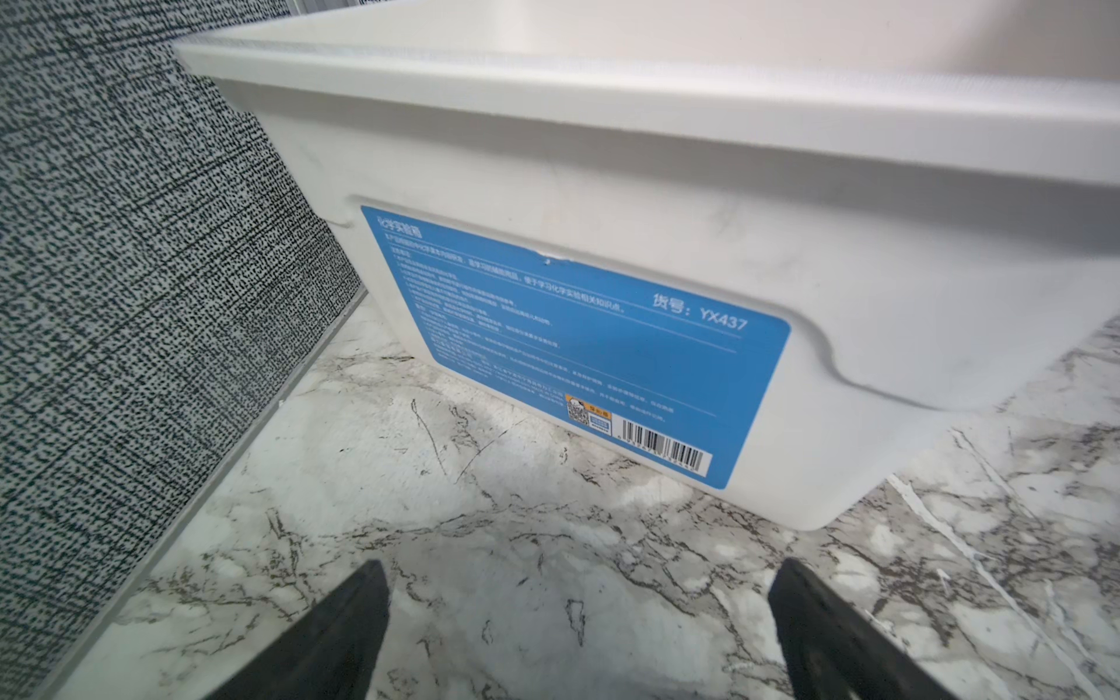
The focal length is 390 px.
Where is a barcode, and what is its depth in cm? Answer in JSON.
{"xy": [690, 458], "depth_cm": 17.7}
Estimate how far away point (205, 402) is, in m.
0.281
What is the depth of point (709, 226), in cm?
9.5
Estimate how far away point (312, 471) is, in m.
0.222
